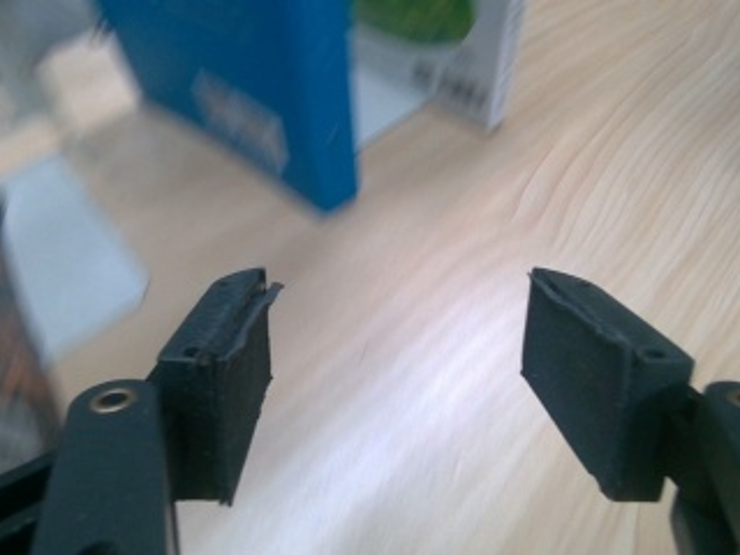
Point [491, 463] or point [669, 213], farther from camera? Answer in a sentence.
For point [491, 463] versus point [669, 213], the deeper object is point [669, 213].
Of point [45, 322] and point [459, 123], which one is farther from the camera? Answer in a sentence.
Of point [459, 123] and point [45, 322], the camera is farther from point [459, 123].
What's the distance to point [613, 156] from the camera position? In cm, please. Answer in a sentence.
The depth of point [613, 156] is 28.2 cm.
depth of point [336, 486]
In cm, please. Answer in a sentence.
The estimated depth of point [336, 486] from the camera is 18.3 cm.
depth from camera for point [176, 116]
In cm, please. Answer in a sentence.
The distance from the camera to point [176, 116] is 30.6 cm.
